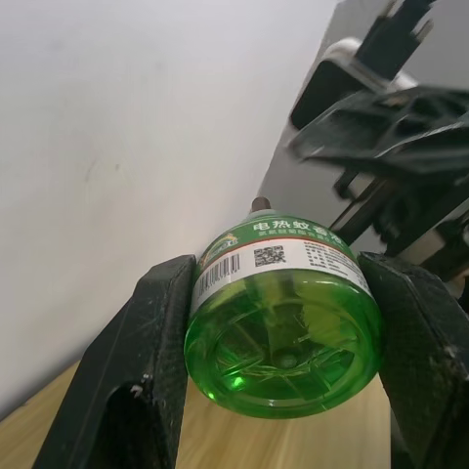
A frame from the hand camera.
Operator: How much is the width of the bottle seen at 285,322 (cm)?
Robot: Somewhere near 3.9 cm.
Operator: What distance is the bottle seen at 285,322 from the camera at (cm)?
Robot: Close to 7.6 cm.
